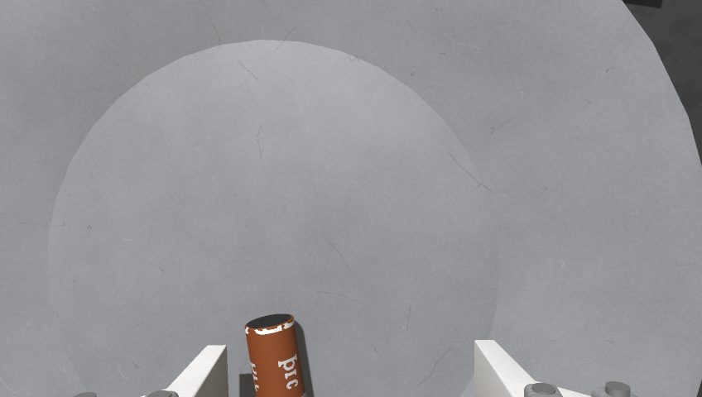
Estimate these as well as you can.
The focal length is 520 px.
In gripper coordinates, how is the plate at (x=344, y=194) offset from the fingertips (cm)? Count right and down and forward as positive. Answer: -0.2, -4.7, 1.7
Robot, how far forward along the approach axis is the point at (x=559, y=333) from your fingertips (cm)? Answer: 0.6
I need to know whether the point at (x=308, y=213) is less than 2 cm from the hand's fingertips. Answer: No
